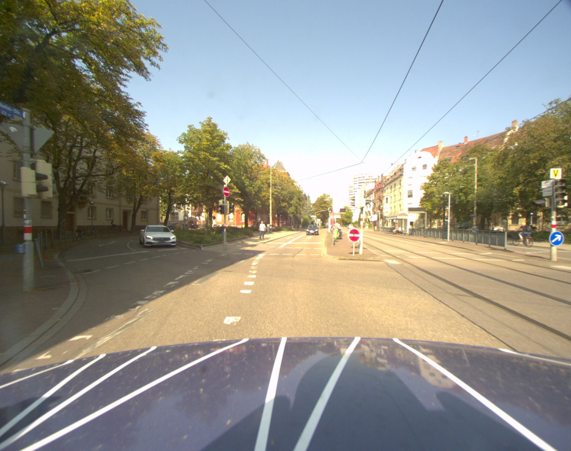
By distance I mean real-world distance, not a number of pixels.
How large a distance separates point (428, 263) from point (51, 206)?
106 ft

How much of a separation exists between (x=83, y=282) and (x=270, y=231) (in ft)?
88.7

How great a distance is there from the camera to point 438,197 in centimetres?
3867

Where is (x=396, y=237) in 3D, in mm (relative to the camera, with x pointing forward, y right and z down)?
(25642, 13172, 1426)

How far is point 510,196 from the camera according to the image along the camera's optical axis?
22525mm

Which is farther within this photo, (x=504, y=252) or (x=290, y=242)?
(x=290, y=242)

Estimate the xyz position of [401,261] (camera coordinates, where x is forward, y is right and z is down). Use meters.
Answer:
(9.30, 4.97, 1.56)

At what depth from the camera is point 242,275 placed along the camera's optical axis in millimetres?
6920

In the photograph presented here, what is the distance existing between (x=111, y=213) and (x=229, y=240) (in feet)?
80.2

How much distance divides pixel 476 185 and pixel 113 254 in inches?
1488

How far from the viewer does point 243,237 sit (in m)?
21.2

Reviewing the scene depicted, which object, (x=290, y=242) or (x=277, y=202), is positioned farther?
(x=277, y=202)

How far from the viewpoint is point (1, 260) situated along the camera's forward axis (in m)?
8.78

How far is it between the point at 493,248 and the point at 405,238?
32.0ft

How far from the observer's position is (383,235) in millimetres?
29037

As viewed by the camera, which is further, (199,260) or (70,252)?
(70,252)

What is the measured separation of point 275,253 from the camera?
12441 millimetres

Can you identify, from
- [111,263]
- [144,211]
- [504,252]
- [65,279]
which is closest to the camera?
[65,279]

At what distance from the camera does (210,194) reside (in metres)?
20.8

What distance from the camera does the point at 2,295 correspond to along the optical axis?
5034mm

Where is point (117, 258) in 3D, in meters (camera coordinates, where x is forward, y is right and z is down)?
(10.37, -8.07, 1.59)

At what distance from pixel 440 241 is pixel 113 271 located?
2213 cm

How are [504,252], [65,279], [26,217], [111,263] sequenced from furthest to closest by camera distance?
[26,217]
[504,252]
[111,263]
[65,279]
